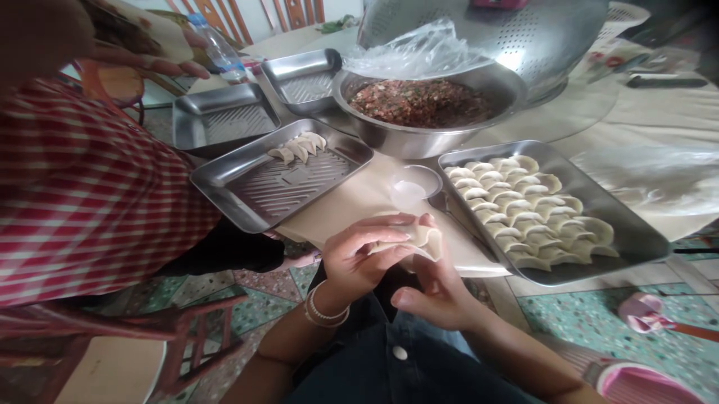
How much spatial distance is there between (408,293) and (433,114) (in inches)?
13.70

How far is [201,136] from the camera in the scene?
1.229ft

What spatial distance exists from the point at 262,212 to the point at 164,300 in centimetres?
128.0

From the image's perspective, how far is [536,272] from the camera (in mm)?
228

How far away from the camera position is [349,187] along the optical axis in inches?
12.23

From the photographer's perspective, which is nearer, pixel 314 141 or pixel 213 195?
pixel 213 195

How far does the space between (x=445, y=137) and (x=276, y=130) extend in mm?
299

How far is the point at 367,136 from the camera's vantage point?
0.287 m

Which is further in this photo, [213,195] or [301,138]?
[301,138]

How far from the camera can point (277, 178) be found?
0.326 meters

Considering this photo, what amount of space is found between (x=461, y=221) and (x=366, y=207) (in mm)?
148

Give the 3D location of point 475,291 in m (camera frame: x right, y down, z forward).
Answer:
(0.582, 0.610, 0.886)

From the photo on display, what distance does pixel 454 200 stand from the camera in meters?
0.281

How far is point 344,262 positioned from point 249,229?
0.525 feet

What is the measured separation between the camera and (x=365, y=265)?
14.9cm

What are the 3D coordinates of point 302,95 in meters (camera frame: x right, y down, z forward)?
(-0.134, -0.324, 0.414)

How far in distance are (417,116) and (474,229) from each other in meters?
0.255

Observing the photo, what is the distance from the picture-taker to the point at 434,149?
0.306 m

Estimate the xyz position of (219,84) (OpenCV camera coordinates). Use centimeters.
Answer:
(-35.2, -38.6, 44.4)

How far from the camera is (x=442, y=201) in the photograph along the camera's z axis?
0.278 m
